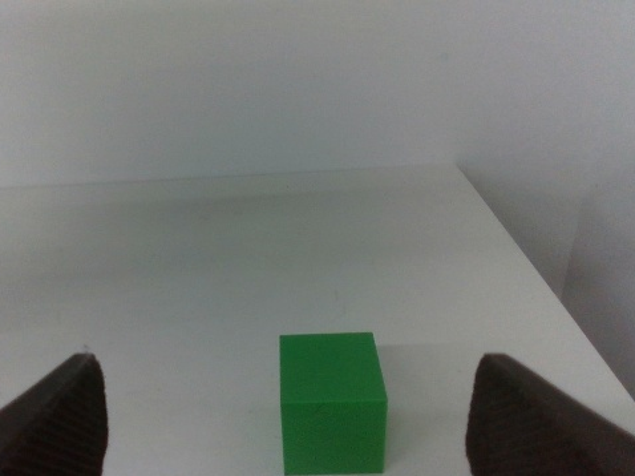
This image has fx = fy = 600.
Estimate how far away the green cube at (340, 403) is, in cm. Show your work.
True size ≈ 5.0 cm
Edge pixels: (281, 405), (387, 402)
Apparent size = √((387 − 281)² + (405 − 402)²) = 106 px
Distance = focal length × true size ÷ apparent size = 600 × 5.0 ÷ 106 = 28.3 cm
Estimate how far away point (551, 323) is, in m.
0.416
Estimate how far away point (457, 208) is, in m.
0.573
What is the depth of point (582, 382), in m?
0.366
